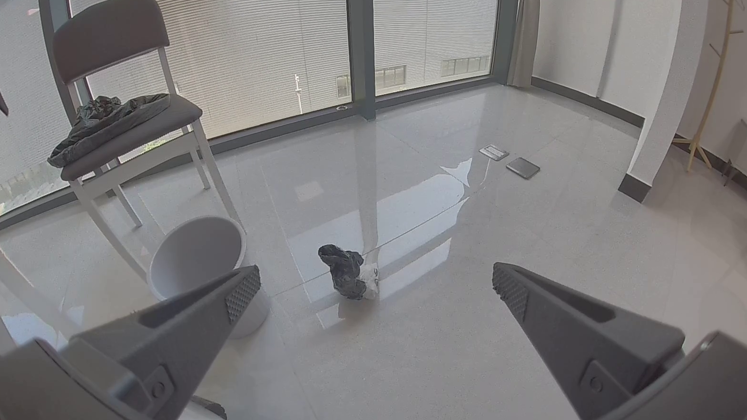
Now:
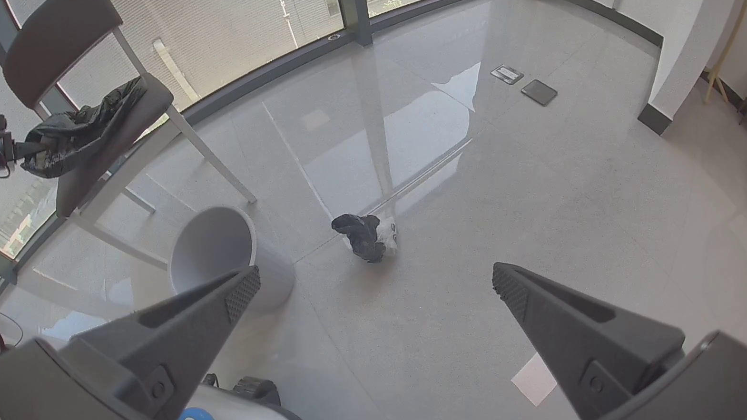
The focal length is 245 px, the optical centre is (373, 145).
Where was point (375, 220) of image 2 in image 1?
[359, 258]
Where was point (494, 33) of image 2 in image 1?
[484, 118]
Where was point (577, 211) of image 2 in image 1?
[559, 271]
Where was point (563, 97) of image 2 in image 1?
[545, 172]
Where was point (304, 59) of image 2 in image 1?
[312, 123]
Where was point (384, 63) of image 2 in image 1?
[384, 135]
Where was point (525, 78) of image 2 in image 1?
[510, 156]
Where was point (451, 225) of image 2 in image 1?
[432, 277]
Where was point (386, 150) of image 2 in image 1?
[376, 207]
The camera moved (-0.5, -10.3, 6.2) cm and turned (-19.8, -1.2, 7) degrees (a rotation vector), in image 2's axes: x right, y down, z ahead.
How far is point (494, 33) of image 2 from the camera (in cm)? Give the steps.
Same point in image 1: (484, 118)
Lens distortion: too large to triangulate
Depth by eye ≈ 124.9 cm
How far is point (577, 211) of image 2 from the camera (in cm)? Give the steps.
Same point in image 1: (559, 271)
Lens distortion: too large to triangulate
Depth by eye ≈ 57.4 cm
